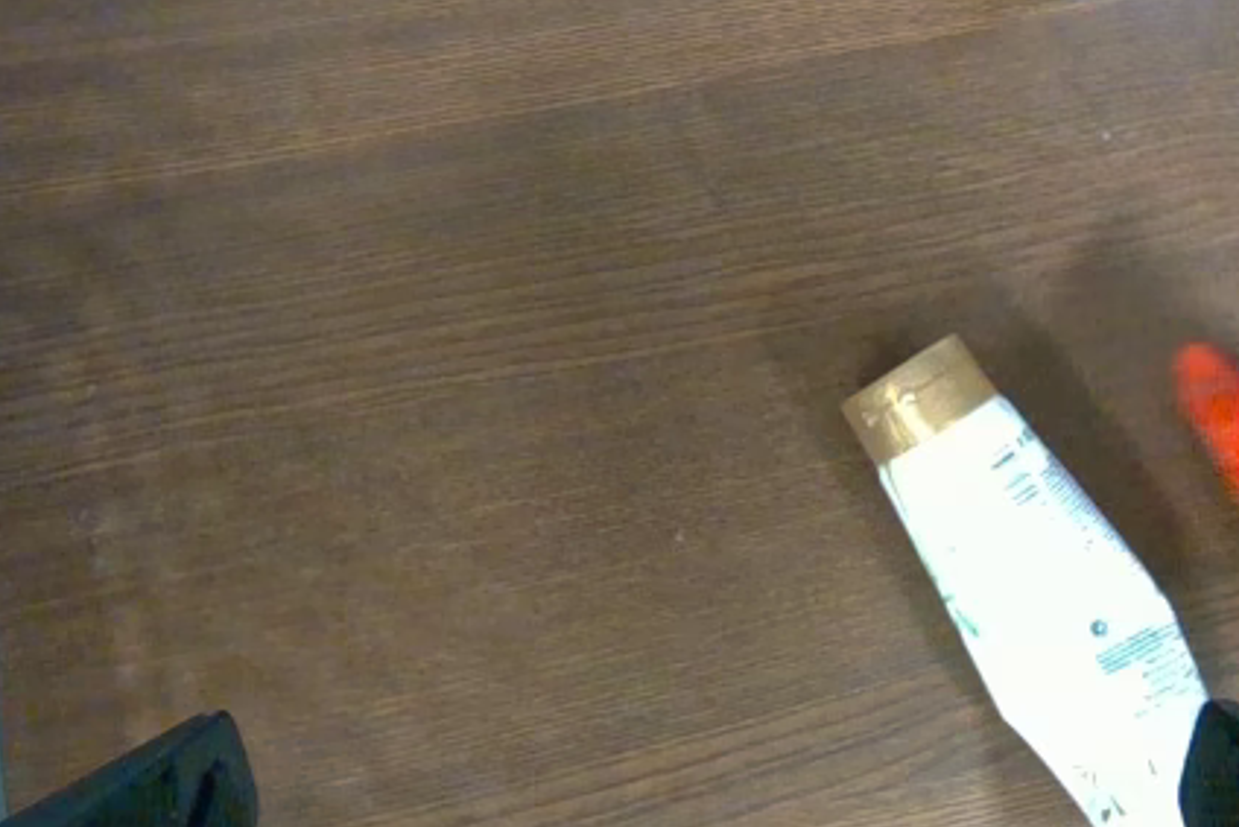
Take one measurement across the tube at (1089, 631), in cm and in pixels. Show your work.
Actual size ~ 6.5 cm
Edges: (993, 696), (1156, 588)
Apparent size = sqrt((1156 - 993)**2 + (696 - 588)**2) = 196 px
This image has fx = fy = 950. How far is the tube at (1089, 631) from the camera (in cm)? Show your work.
Depth = focal length * actual size / apparent size = 950 * 6.5 / 196 = 31.5 cm
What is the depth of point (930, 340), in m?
0.36
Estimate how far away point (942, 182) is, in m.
0.37
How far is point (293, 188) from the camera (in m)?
0.37
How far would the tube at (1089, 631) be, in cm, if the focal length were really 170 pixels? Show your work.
Depth = focal length * actual size / apparent size = 170 * 6.5 / 196 = 5.6 cm
